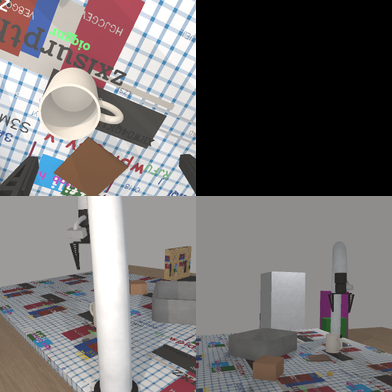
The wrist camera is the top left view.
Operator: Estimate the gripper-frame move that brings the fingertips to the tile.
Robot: 0.012 metres to the left, then 0.156 metres down, then 0.196 metres forward
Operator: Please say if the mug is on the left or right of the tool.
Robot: left
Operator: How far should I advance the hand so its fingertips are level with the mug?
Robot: 0.192 metres
